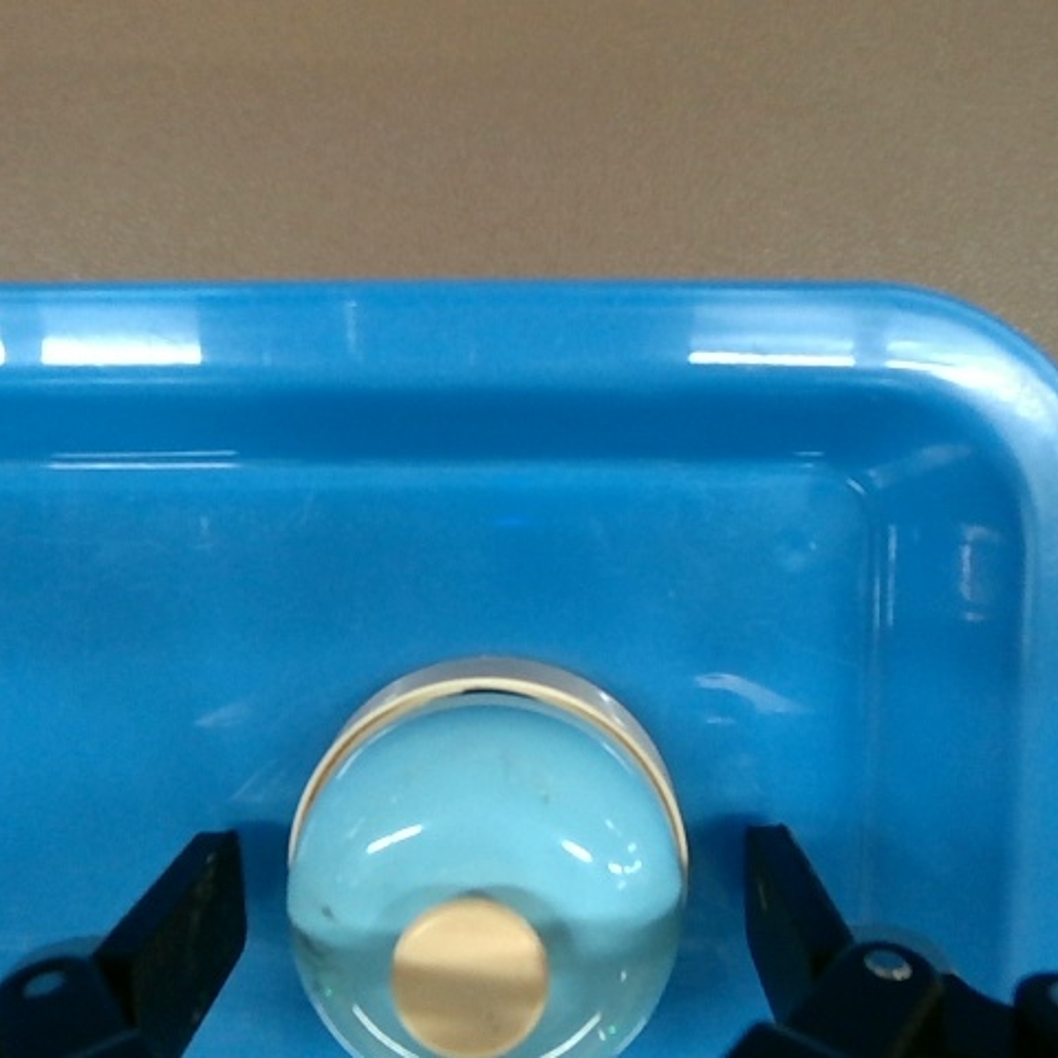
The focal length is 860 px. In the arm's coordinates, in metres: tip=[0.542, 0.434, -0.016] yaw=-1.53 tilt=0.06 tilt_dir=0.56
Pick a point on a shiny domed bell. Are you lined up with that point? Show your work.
Shiny domed bell: pixel (490, 816)
Where the gripper would land: (493, 842)
Error right in the picture ≈ 0.005 m
Error up in the picture ≈ 0.025 m
Picture right, in the arm's axes = (cos(yaw), sin(yaw)) = (cos(-1.53), sin(-1.53)) = (0.041, -0.999)
Picture up, in the arm's axes = (-sin(yaw), cos(yaw)) = (0.999, 0.041)
Move = error right · picture right + error up · picture up = 0.005 · (0.041, -0.999) + 0.025 · (0.999, 0.041) = (0.025, -0.004) m
Goal = tip + move = (0.542, 0.434) + (0.025, -0.004) = (0.567, 0.430) m
Distance to move = √(0.025² + (-0.004)²) = 0.025 m
Lined up (within 0.02 m)? 0.025 ≥ 0.02, so no
